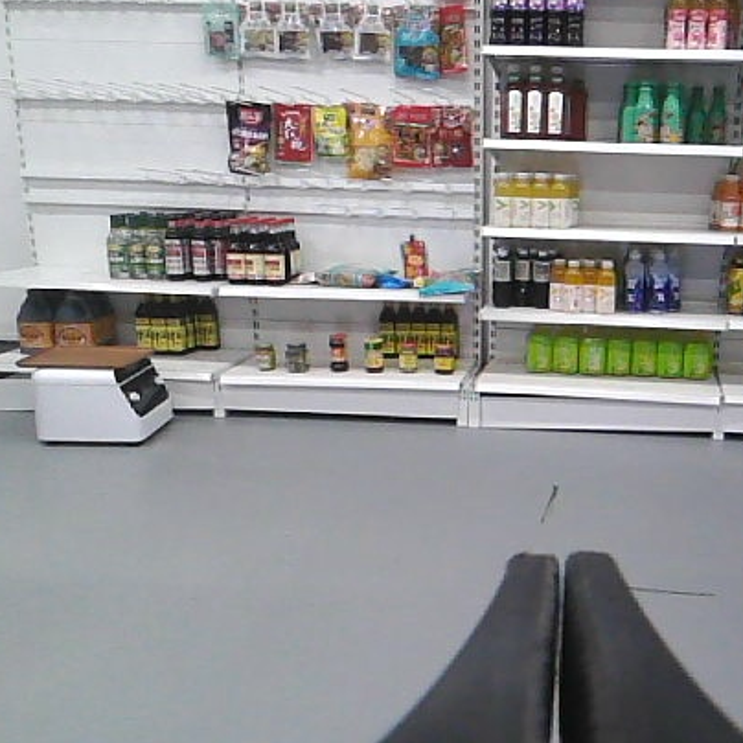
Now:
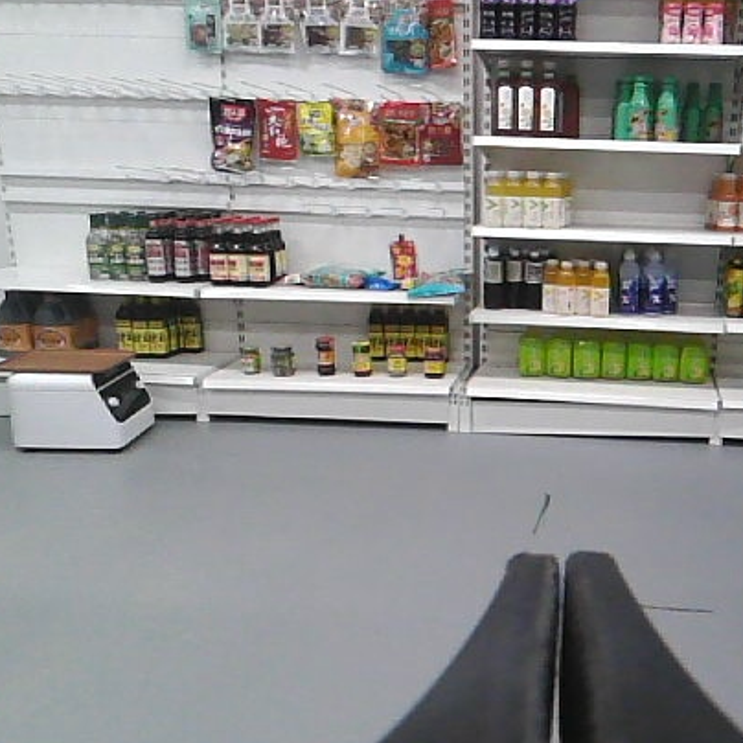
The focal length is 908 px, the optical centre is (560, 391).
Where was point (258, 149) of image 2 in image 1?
[273, 152]
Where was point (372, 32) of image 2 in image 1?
[385, 37]
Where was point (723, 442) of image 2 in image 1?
[725, 436]
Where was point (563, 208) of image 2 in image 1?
[570, 209]
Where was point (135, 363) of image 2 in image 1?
[154, 359]
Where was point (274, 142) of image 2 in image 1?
[290, 145]
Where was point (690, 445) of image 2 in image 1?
[693, 440]
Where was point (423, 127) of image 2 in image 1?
[434, 130]
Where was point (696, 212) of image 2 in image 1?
[699, 212]
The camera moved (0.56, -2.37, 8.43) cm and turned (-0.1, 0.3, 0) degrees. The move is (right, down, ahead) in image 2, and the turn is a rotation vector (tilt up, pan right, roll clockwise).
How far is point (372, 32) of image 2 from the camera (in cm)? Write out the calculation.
In image 1: (385, 37)
Lens distortion: small
Without the rotation = (385, 37) rotated by (0.1, -0.3, 0) degrees = (380, 35)
Disparity in x = 380 - 372 = 8 px, too small to triangulate
Depth ~ 316.8 cm
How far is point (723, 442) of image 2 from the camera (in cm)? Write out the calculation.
In image 1: (725, 436)
Lens distortion: small
Without the rotation = (725, 436) rotated by (0.1, -0.3, 0) degrees = (720, 434)
Disparity in y = 434 - 442 = -8 px, too small to triangulate
Depth ~ 310.7 cm
